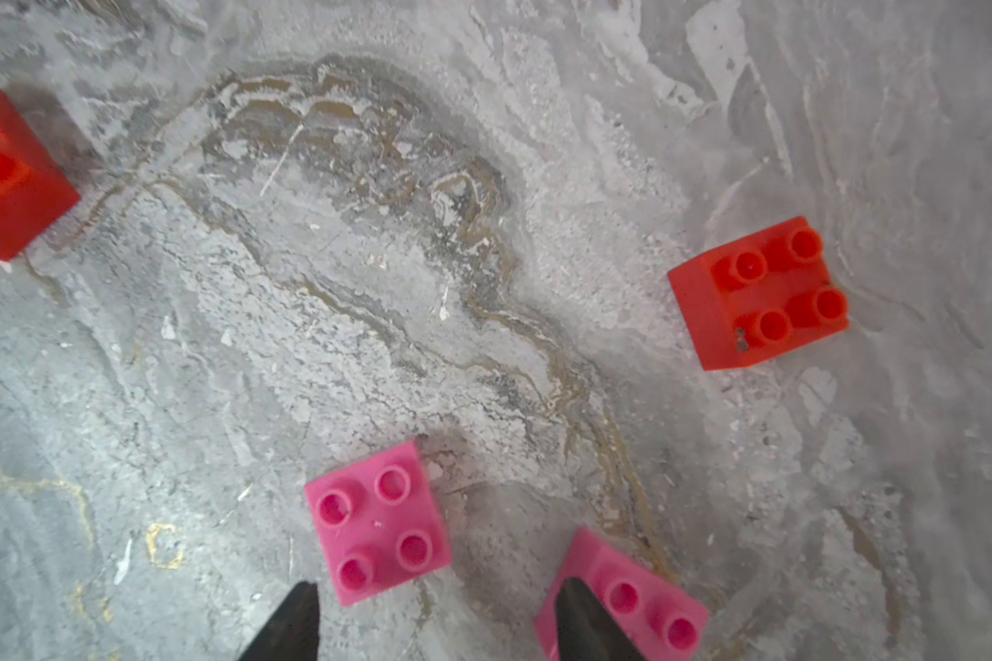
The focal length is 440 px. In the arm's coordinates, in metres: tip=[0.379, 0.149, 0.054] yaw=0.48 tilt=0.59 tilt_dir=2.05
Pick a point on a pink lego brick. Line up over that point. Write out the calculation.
Pink lego brick: at (377, 515)
Going straight down, the gripper lands at: (444, 569)
Offset right in the picture ≈ -0.018 m
Offset up in the picture ≈ 0.013 m
Picture right, in the arm's axes = (cos(yaw), sin(yaw)) = (cos(0.48), sin(0.48)) = (0.887, 0.462)
Picture up, in the arm's axes = (-sin(yaw), cos(yaw)) = (-0.462, 0.887)
Move = offset right * picture right + offset up * picture up = -0.018 * (0.887, 0.462) + 0.013 * (-0.462, 0.887) = (-0.022, 0.003) m
Target = tip + move = (0.379, 0.149) + (-0.022, 0.003) = (0.357, 0.152) m
Distance to move = sqrt((-0.022)^2 + 0.003^2) = 0.022 m
Lined up already (within 0.02 m)? 0.022 >= 0.02, so no
